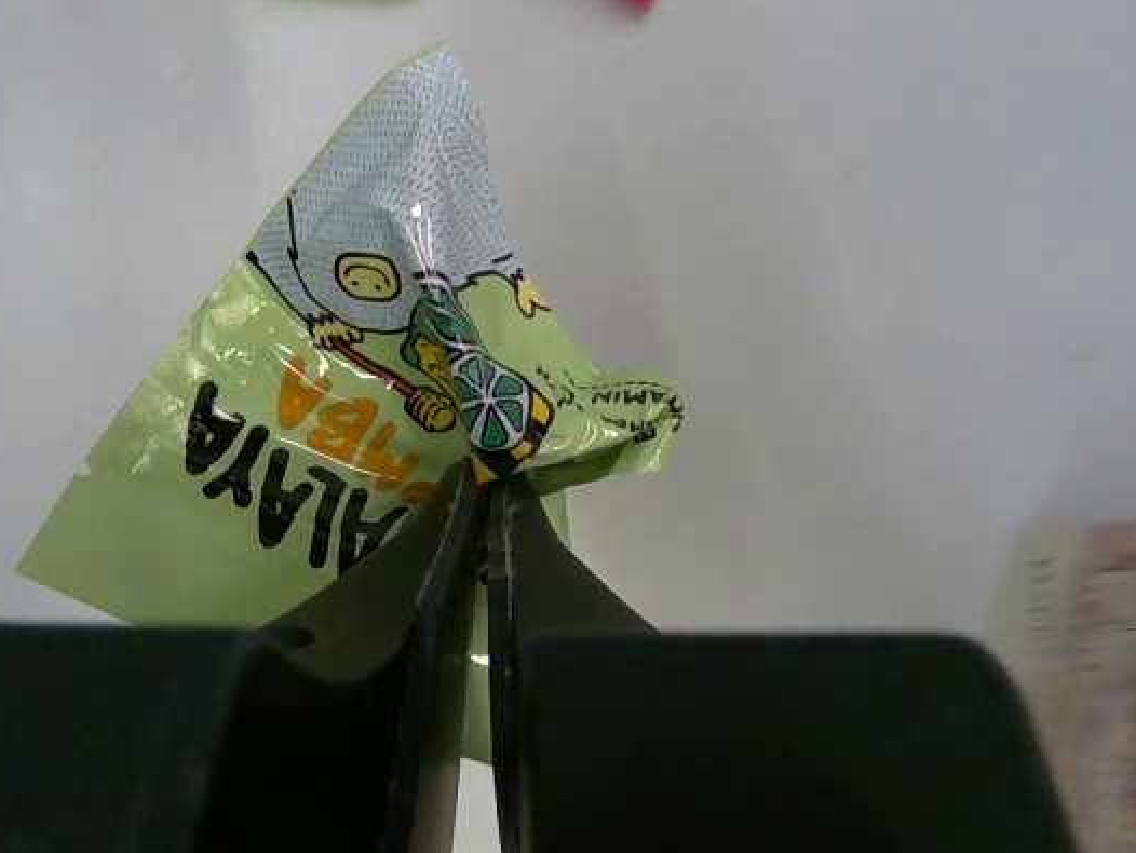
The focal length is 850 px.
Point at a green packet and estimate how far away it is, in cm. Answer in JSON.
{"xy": [350, 454], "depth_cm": 13.7}
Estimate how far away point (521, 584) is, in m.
0.090
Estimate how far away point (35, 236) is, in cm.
37.0
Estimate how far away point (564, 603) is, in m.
0.085
